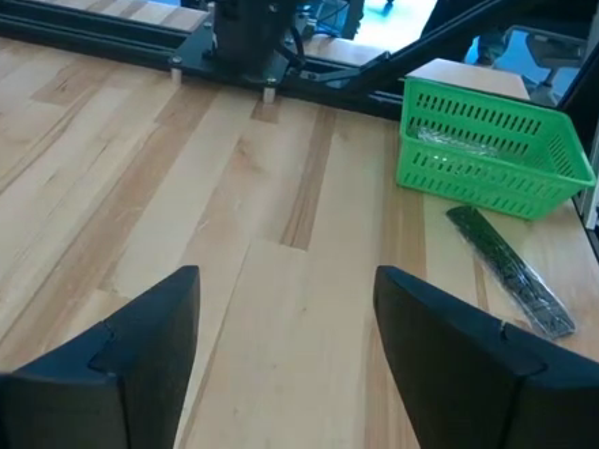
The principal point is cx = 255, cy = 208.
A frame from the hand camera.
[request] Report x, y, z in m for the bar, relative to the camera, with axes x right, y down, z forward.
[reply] (0.199, 0.049, 0.339)
